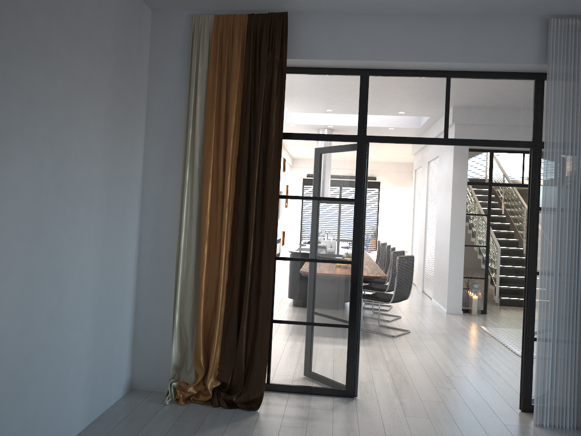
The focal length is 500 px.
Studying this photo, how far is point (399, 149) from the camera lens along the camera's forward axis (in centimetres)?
1331

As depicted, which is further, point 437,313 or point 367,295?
point 437,313

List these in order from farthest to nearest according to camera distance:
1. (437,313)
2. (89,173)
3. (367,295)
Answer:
(437,313) > (367,295) > (89,173)

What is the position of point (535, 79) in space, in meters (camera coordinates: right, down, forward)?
(1.97, -1.00, 4.03)

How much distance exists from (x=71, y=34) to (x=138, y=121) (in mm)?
1078

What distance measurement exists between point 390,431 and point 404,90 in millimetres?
2604

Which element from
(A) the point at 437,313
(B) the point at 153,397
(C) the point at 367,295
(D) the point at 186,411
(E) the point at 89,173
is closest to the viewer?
(E) the point at 89,173

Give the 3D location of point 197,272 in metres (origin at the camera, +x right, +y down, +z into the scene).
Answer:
(-0.74, 0.53, 3.98)

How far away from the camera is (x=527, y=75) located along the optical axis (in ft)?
13.2

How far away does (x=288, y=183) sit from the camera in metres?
4.20

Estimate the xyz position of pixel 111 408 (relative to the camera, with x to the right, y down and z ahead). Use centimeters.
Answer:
(-130, 148, 365)

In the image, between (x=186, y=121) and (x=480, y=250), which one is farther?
(x=480, y=250)

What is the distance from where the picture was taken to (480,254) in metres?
8.28

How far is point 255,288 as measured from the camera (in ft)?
12.7

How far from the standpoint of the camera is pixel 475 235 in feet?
27.2

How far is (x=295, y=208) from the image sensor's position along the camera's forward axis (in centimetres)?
419

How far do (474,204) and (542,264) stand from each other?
4730 mm

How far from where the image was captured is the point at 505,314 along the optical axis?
8274mm

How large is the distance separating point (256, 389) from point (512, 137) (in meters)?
2.81

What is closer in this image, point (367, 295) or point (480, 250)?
point (367, 295)

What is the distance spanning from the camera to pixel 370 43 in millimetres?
3946

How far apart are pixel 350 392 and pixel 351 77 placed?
258 centimetres

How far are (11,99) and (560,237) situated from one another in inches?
145
